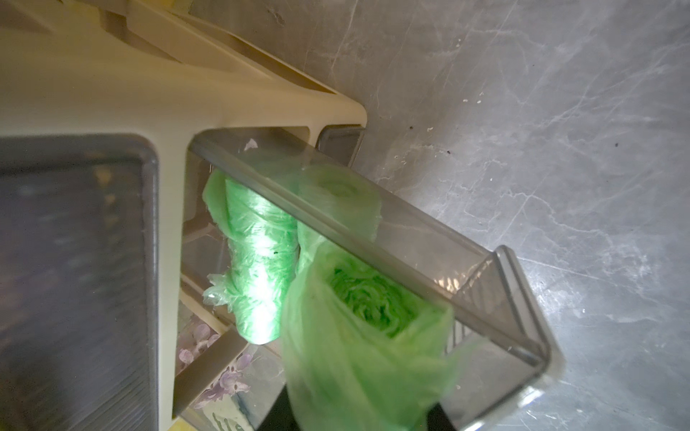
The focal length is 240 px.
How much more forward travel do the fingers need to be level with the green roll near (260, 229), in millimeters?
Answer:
Roughly 40 millimeters.
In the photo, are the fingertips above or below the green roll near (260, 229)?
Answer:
Below.
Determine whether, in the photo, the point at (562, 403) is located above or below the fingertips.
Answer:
Below.
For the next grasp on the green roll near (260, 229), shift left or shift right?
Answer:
Left.
